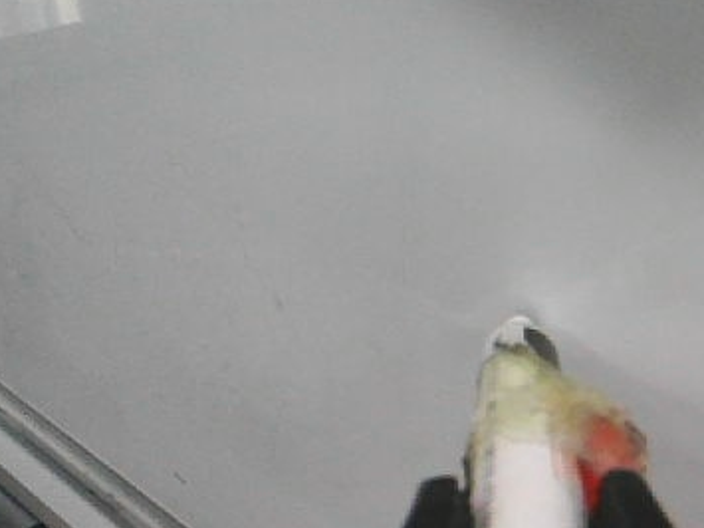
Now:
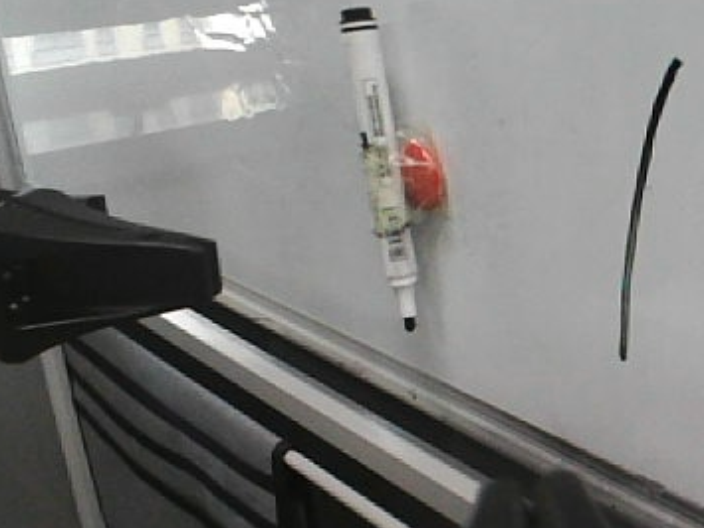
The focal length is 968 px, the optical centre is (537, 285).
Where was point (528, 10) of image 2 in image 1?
[312, 184]
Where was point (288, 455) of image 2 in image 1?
out of view
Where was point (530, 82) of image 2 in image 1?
[318, 272]
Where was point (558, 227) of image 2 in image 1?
[358, 450]
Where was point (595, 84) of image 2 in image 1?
[407, 307]
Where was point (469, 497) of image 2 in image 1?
out of view
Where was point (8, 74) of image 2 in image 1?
out of view
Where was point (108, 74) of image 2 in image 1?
out of view
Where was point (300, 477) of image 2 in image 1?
out of view
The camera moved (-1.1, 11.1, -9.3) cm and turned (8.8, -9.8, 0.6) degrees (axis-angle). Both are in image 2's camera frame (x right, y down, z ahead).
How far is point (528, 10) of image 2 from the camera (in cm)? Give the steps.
Match in image 1: (312, 184)
Lens distortion: small
Without the rotation = (312, 184) rotated by (-8.8, 9.8, -0.6) degrees = (482, 336)
Disparity in y = 336 - 10 = 326 px
Pixels from centre = 336 - 285 = 51 px
Depth = (focal length · move down - pixels from centre · move ahead) / disparity = (968 · 11.1 - 51 · (-9.3)) / 326 = (10744.8 - (-474.3)) / 326 = 11219.1 / 326 = 34.4 cm
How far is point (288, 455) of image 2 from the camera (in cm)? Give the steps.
Match in image 1: out of view, so can't triangulate
Depth by eye ≈ 61.4 cm
